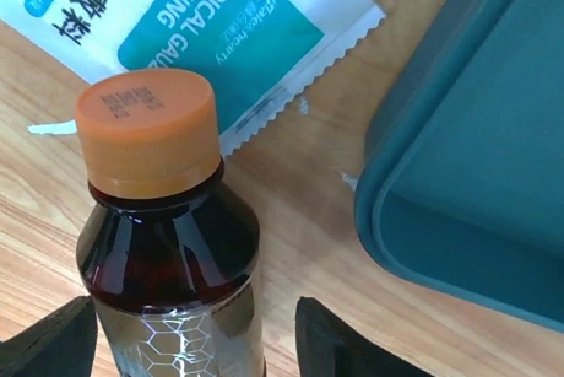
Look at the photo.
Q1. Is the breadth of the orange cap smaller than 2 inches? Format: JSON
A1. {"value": true}

